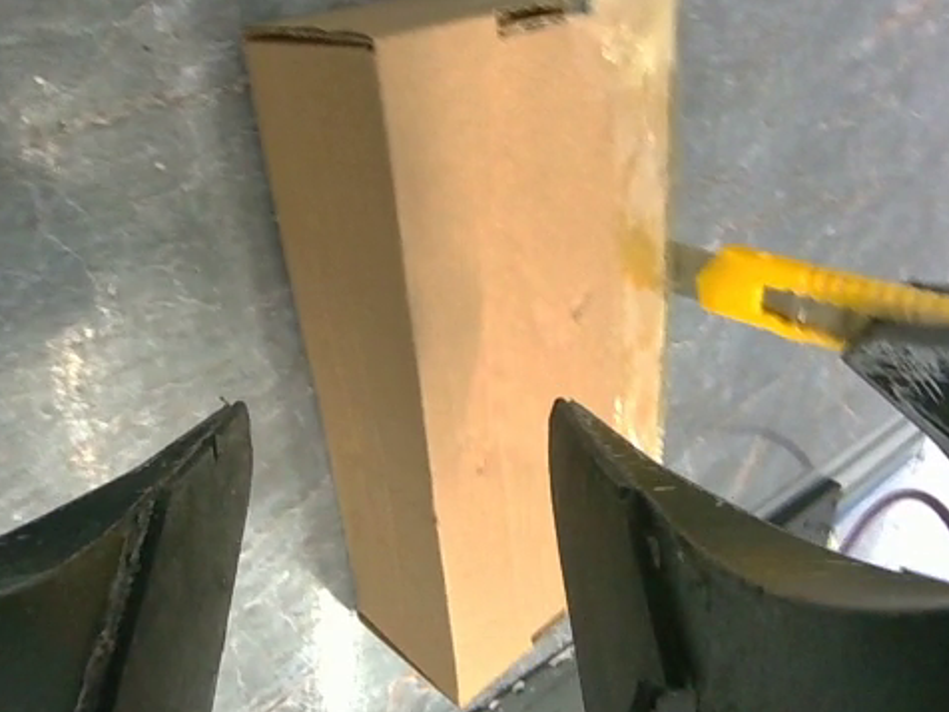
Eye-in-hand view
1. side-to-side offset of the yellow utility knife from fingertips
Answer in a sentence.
The left-right offset of the yellow utility knife with respect to the end effector is 10 cm to the right.
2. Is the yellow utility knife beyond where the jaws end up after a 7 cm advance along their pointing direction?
No
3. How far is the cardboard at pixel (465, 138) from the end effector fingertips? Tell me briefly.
The cardboard lies roughly 6 cm from the fingertips.
